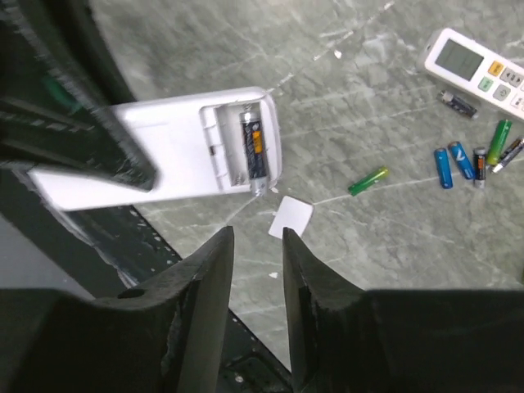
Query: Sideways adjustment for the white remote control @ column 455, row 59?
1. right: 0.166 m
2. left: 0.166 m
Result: 1
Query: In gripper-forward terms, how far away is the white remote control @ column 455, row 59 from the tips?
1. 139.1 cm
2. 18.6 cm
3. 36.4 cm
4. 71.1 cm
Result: 2
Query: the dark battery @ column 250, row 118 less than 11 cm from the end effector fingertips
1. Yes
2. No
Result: 1
